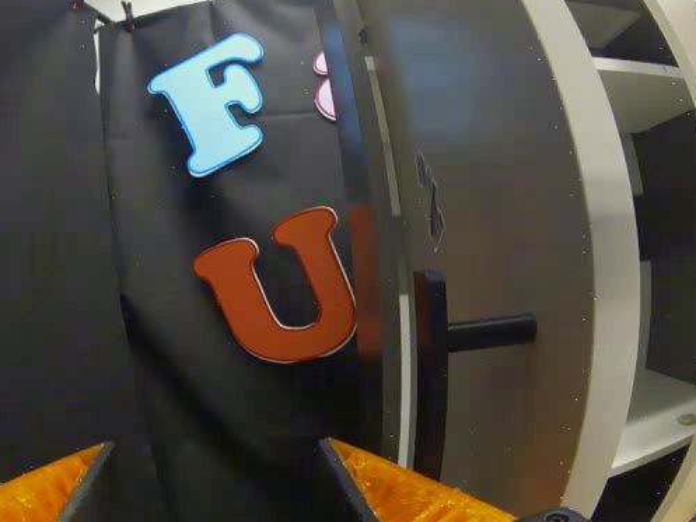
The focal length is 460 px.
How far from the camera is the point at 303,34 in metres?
0.887

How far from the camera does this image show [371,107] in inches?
12.94

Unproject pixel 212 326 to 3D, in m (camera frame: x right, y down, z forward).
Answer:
(-0.280, 0.159, 0.911)

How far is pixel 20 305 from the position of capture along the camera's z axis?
1.877ft

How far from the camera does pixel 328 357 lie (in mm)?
941

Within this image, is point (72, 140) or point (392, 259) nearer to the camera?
point (392, 259)

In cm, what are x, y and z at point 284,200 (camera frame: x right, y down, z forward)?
(-12.6, -13.9, 91.1)

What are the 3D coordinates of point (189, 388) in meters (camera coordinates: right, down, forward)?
(-0.332, 0.320, 0.910)

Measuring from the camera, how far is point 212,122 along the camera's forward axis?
2.903 ft

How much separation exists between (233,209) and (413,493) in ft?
2.807

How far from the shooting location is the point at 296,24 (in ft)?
2.903

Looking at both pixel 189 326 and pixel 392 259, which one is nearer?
pixel 392 259

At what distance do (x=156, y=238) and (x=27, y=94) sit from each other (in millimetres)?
429

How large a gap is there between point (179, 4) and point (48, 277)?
0.780 meters

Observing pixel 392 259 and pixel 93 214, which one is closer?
pixel 392 259

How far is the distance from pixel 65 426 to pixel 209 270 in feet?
1.507

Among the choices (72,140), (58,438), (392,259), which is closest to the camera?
(392,259)

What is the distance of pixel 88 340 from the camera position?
72.6cm

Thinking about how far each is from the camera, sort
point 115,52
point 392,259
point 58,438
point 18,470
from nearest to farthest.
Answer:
point 392,259
point 18,470
point 58,438
point 115,52

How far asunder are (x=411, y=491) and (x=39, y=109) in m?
0.846

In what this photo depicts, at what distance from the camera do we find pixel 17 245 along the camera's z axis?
576mm

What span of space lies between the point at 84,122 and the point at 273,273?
1.728 feet

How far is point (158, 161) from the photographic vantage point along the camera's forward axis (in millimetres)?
877
